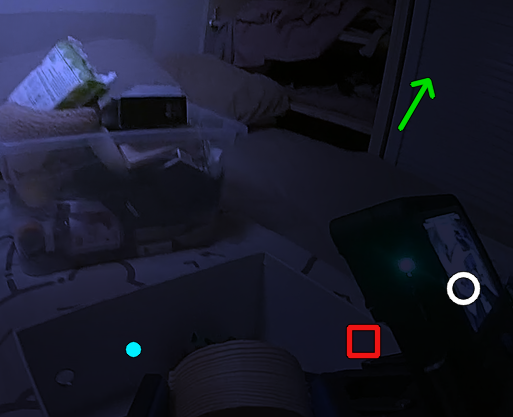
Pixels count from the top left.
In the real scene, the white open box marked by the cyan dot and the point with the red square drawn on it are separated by 8.4 inches, point to point.
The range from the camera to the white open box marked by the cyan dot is 14.3 inches.
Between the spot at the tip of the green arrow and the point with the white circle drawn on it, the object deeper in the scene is the spot at the tip of the green arrow.
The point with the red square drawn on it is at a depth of 13.8 inches.
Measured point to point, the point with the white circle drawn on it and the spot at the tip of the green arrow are 42.1 inches apart.
